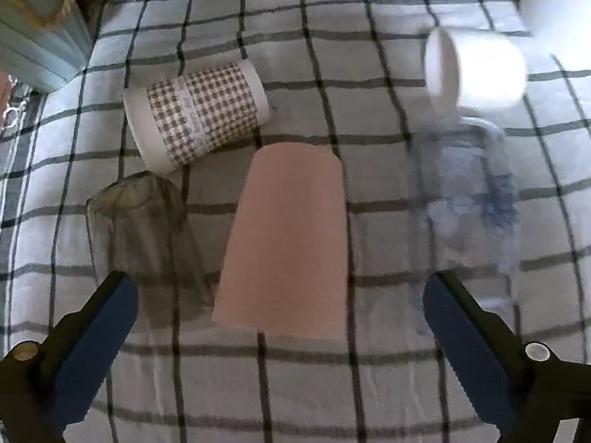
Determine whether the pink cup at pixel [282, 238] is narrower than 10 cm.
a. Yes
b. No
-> a
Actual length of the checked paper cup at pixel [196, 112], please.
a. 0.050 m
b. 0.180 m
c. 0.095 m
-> c
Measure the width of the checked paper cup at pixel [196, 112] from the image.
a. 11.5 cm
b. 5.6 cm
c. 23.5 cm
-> b
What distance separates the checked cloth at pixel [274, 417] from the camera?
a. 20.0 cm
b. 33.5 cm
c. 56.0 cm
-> a
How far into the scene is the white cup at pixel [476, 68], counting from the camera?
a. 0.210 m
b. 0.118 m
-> a
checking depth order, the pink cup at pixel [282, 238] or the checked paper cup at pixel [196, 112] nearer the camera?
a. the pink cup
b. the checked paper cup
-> a
